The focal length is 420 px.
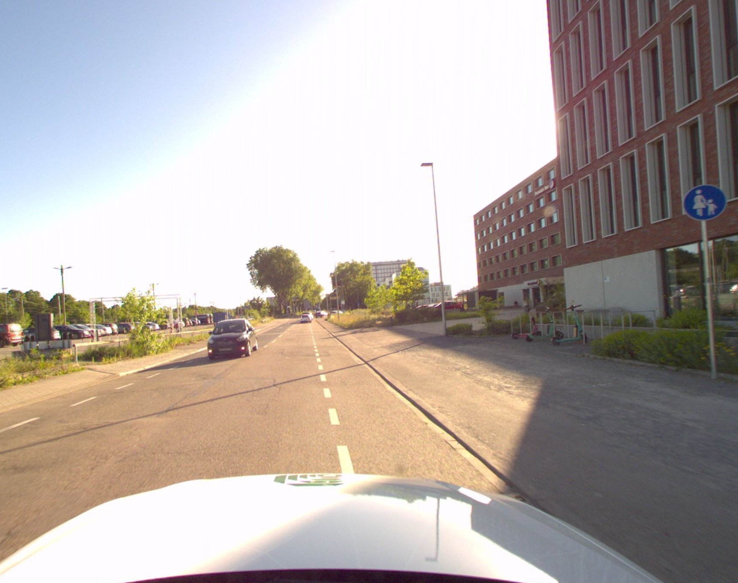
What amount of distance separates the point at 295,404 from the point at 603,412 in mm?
4351

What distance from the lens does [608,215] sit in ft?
65.4

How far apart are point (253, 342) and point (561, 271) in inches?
688

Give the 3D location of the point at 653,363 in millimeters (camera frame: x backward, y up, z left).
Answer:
(-9266, -1446, -5514)

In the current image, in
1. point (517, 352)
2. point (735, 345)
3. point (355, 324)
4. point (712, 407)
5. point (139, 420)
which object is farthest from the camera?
point (355, 324)

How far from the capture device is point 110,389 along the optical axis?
866 centimetres

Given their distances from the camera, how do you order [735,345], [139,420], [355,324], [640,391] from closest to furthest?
[139,420] → [640,391] → [735,345] → [355,324]

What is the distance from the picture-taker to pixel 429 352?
542 inches

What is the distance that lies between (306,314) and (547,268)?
121ft

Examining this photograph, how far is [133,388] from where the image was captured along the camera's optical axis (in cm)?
867

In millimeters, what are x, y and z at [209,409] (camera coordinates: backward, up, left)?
(-6364, -1897, 2615)

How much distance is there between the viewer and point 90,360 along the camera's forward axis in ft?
51.4

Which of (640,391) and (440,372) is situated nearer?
(640,391)

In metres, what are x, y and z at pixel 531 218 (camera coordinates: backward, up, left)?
(-70.45, 10.97, -24.35)

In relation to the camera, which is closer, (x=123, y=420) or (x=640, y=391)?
(x=123, y=420)

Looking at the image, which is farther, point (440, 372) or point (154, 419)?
point (440, 372)

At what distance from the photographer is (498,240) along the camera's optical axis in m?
84.0

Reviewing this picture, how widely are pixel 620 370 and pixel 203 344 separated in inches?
854

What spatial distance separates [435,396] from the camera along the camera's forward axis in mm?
7541

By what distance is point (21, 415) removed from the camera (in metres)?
6.29

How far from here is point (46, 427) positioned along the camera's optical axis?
5.26 m

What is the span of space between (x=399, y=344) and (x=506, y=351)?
5.61 meters

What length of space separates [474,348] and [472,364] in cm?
288
